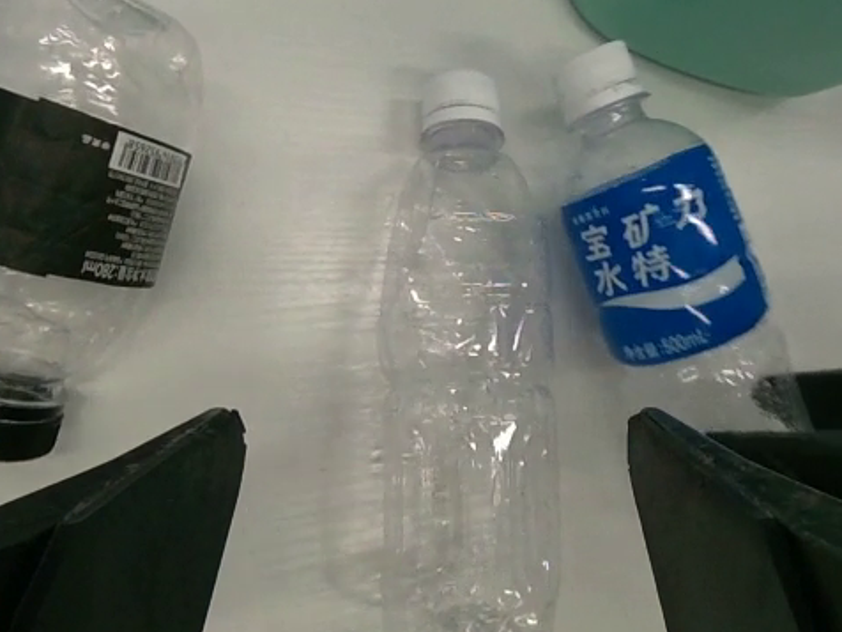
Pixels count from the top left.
the blue label @ (667, 266) or the black-labelled bottle @ (55, 169) in front:
The black-labelled bottle.
true width of the blue label @ (667, 266):
6 cm.
depth to the blue-labelled bottle @ (653, 220):
24 cm.
the black-labelled bottle @ (55, 169) → the blue label @ (667, 266) length:
19 cm.
